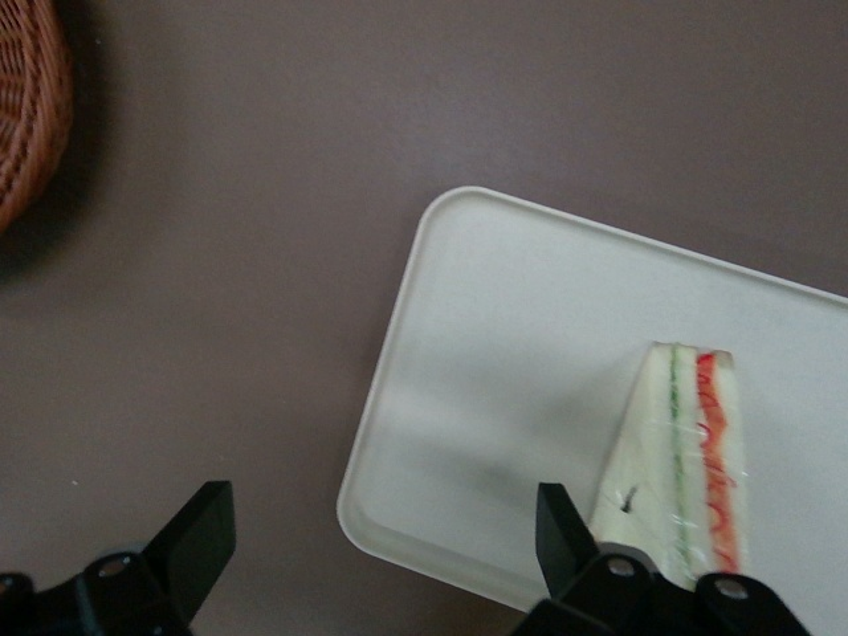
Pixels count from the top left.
Question: which direction should the robot hand go, and how much, to face the tray at [517, 345] straight on
Measure in centimetres.
Answer: 7.2 centimetres to the right; 0.9 centimetres up.

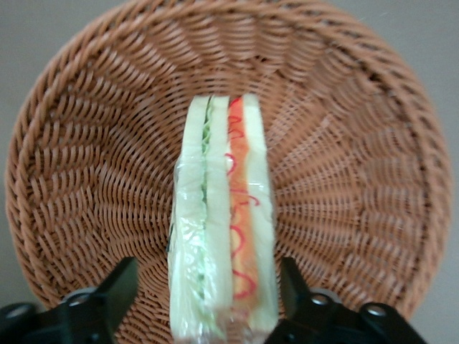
Question: which direction should the robot hand go, and how much, to face the sandwich at [223, 229] straight on
Measure in centimetres.
Answer: 0.8 centimetres to the right; 3.0 centimetres up.

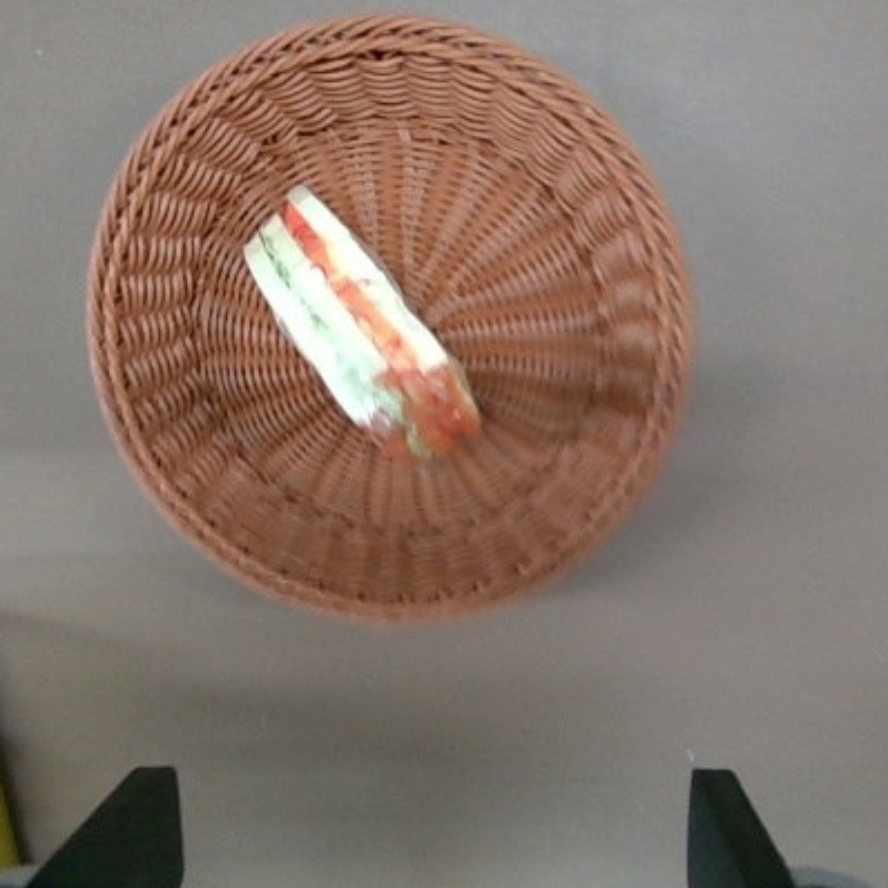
Question: which direction should the robot hand go, and how much, to face the basket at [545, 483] straight on
Measure in centimetres.
Answer: 3.6 centimetres to the right; 1.1 centimetres up.

